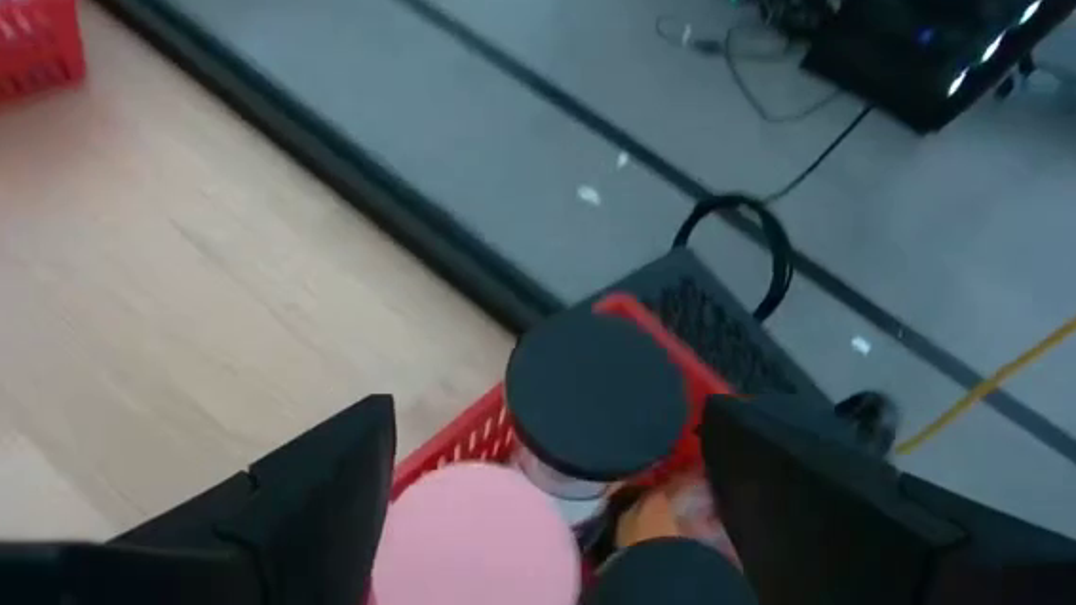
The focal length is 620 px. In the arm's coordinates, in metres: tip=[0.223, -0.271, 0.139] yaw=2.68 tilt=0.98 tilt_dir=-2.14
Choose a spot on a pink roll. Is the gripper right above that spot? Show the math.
Pink roll: at (470, 556)
Going straight down, the gripper lands at: (506, 491)
Error right in the image ~ -0.007 m
Error up in the image ~ -0.015 m
Image right, in the arm's axes = (cos(yaw), sin(yaw)) = (cos(2.68), sin(2.68)) = (-0.895, 0.445)
Image up, in the arm's axes = (-sin(yaw), cos(yaw)) = (-0.445, -0.895)
Move = error right * image right + error up * image up = -0.007 * (-0.895, 0.445) + (-0.015) * (-0.445, -0.895) = (0.013, 0.010) m
New position = tip + move = (0.223, -0.271) + (0.013, 0.010) = (0.236, -0.261) m
Length of the move = sqrt(0.013**2 + 0.010**2) = 0.016 m
Lined up (within 0.02 m)? 0.016 < 0.02, so yes
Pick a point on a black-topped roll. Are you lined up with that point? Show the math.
Black-topped roll: at (599, 398)
Going straight down, the gripper lands at: (506, 491)
Error right in the image ~ 0.024 m
Error up in the image ~ 0.024 m
Image right, in the arm's axes = (cos(yaw), sin(yaw)) = (cos(2.68), sin(2.68)) = (-0.895, 0.445)
Image up, in the arm's axes = (-sin(yaw), cos(yaw)) = (-0.445, -0.895)
Move = error right * image right + error up * image up = 0.024 * (-0.895, 0.445) + 0.024 * (-0.445, -0.895) = (-0.032, -0.011) m
New position = tip + move = (0.223, -0.271) + (-0.032, -0.011) = (0.191, -0.282) m
Length of the move = sqrt((-0.032)**2 + (-0.011)**2) = 0.034 m
Lined up (within 0.02 m)? 0.034 >= 0.02, so no
